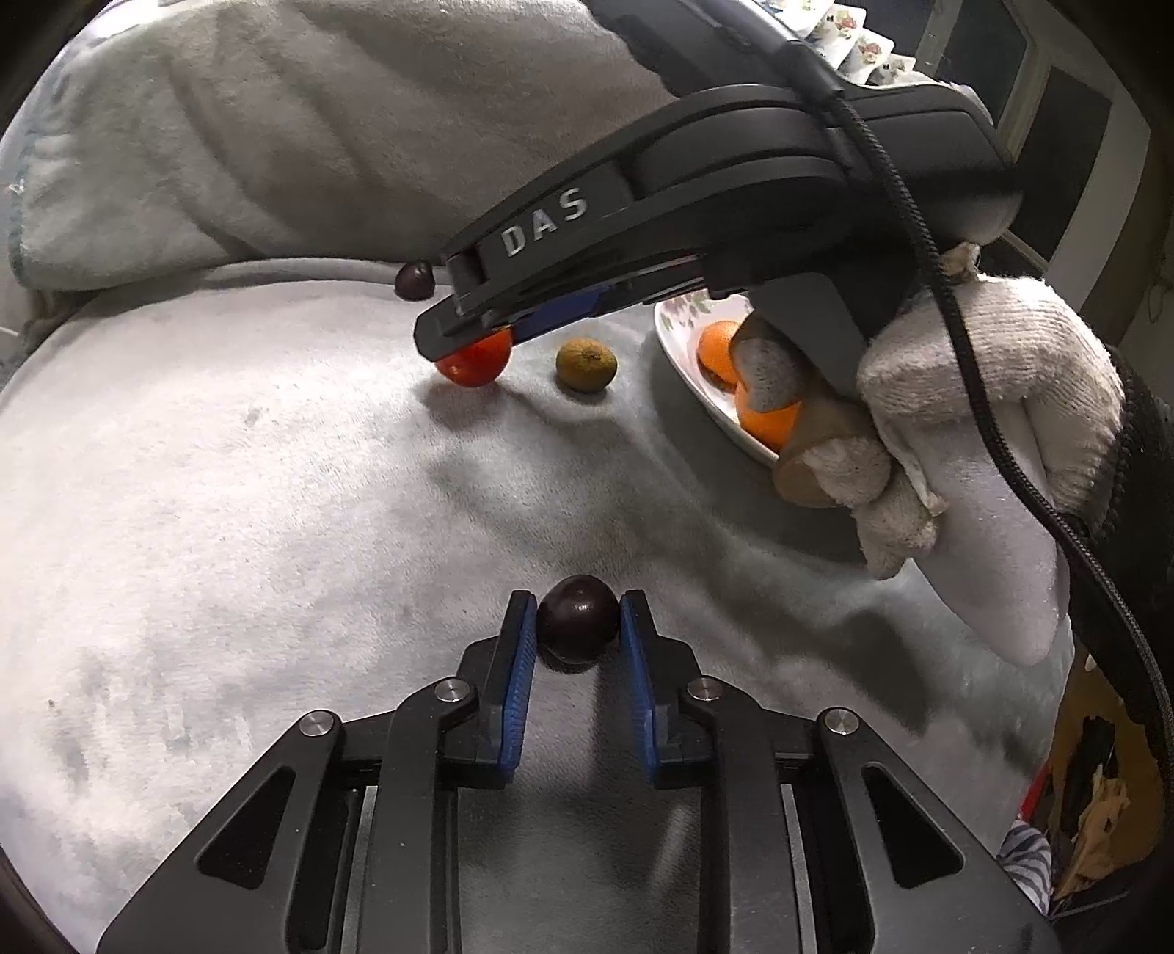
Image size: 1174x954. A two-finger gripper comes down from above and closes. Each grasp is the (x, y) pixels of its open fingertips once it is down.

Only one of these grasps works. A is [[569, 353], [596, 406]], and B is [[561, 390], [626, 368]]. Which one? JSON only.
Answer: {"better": "A", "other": "blocked"}

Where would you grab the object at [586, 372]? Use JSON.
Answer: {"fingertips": [[550, 338], [624, 424]]}

